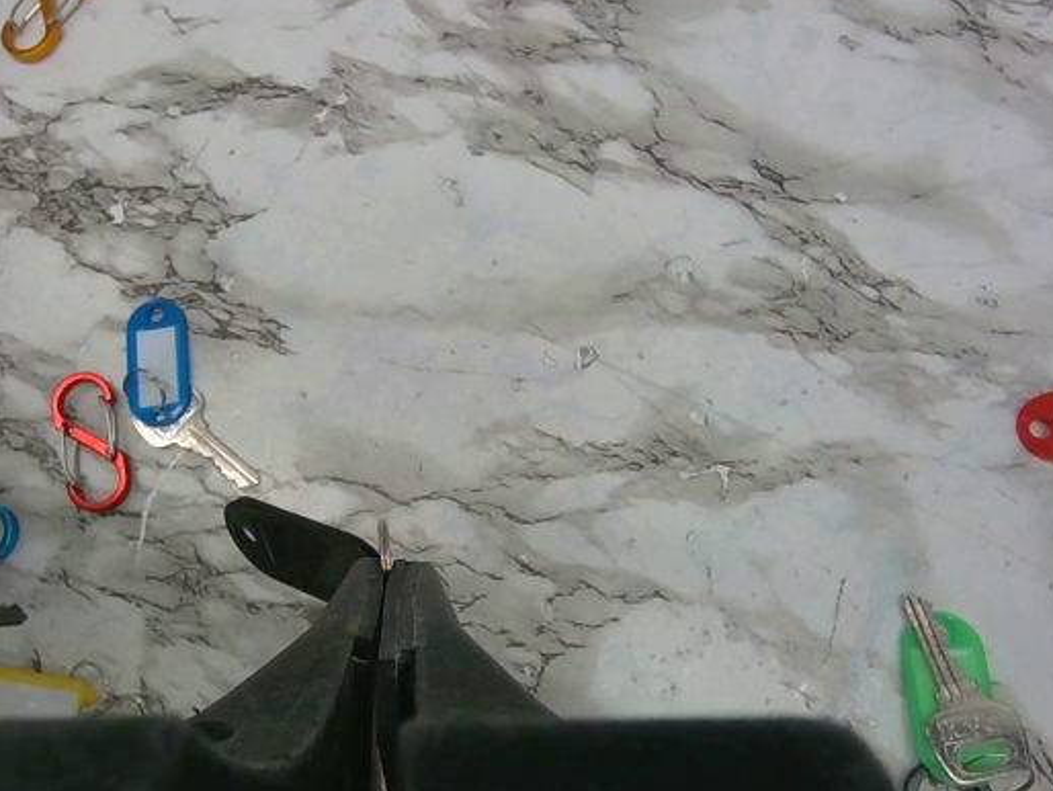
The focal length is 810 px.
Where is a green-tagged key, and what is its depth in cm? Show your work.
Location: (967, 736)
Endpoints: (947, 613), (978, 786)
Span in pixels = √((978 − 947)² + (786 − 613)²) = 176 px
Real span ≈ 4.8 cm
Distance = focal length × real span / span in pixels = 810 × 4.8 / 176 = 22.1 cm
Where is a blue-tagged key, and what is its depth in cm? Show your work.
Location: (158, 388)
Endpoints: (128, 363), (189, 363)
Span in pixels = 189 − 128 = 61 px
Real span ≈ 2.3 cm
Distance = focal length × real span / span in pixels = 810 × 2.3 / 61 = 30.5 cm
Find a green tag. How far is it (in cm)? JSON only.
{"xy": [963, 640], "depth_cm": 23.4}
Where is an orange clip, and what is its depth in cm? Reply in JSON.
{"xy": [52, 25], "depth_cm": 32.8}
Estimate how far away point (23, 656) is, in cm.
26.9
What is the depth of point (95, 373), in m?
0.28
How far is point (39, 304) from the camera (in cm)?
30.0
